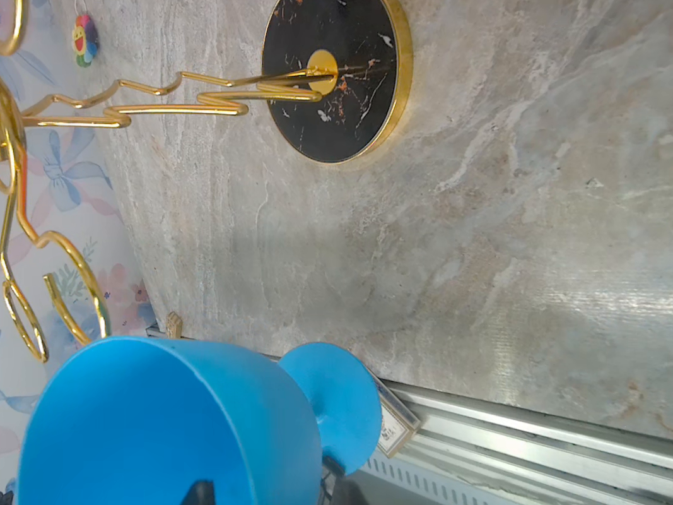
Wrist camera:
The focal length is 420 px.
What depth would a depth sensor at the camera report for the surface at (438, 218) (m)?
As far as I can tell, the surface at (438, 218) is 0.392 m from the camera.
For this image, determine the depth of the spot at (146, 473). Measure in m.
From the viewpoint of this photo, the spot at (146, 473) is 0.139 m away.
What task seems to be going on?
A blue goblet seems to be being hung on or taken off a metal rack.
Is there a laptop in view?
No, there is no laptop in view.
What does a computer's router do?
Directs data between networks
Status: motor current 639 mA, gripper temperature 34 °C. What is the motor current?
The motor current is 639 mA.
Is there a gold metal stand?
Yes, a gold metal stand with curved arms is in view.
